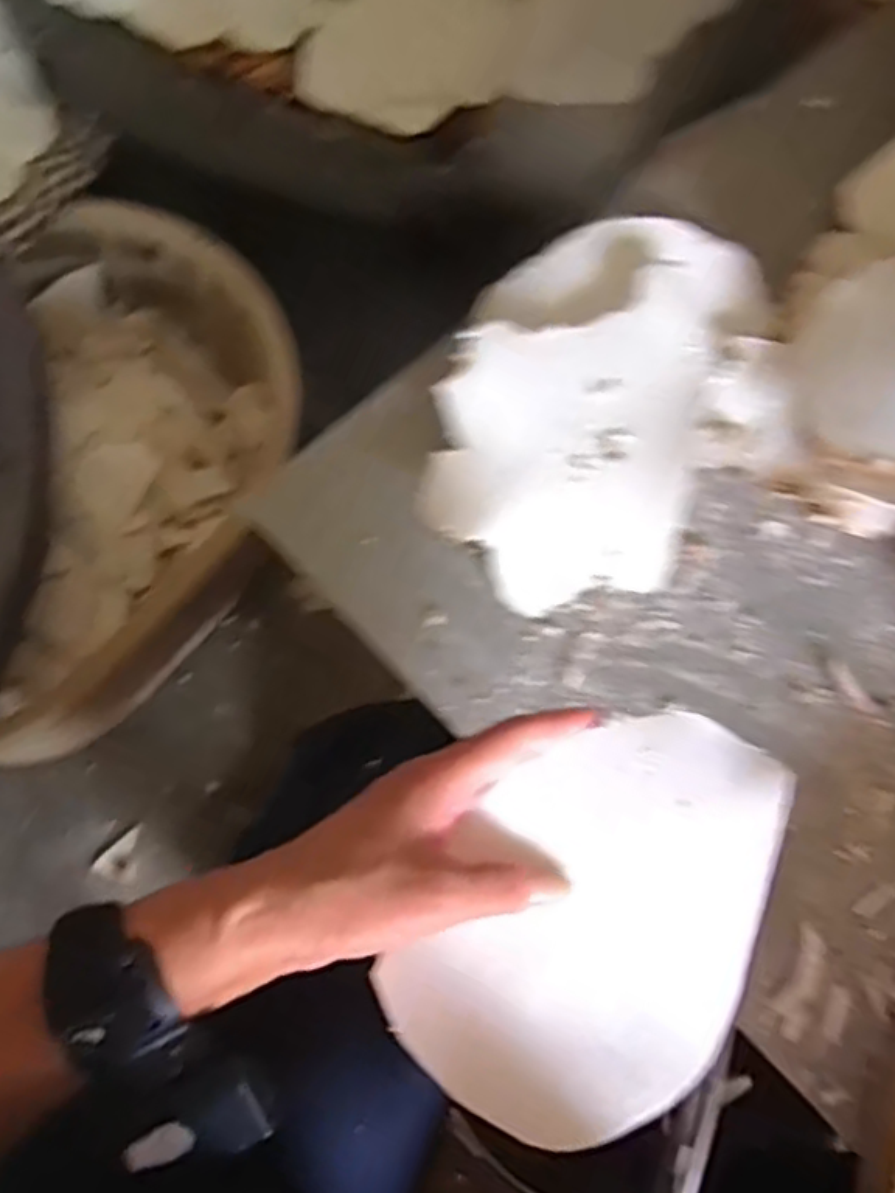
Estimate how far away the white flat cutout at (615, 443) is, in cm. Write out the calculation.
Edge pixels: (671, 219), (516, 613)
Real size ≈ 23.5 cm
Size in pixels = √((671 - 516)² + (613 - 219)²) = 423 px
Focal length ≈ 950 px
Depth = focal length × real size / size in pixels = 950 × 23.5 / 423 = 52.8 cm
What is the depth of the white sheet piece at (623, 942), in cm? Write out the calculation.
Edge pixels: (732, 731), (481, 1121)
Real size ≈ 17.8 cm
Size in pixels = √((732 - 481)² + (1121 - 731)²) = 464 px
Depth = focal length × real size / size in pixels = 950 × 17.8 / 464 = 36.4 cm
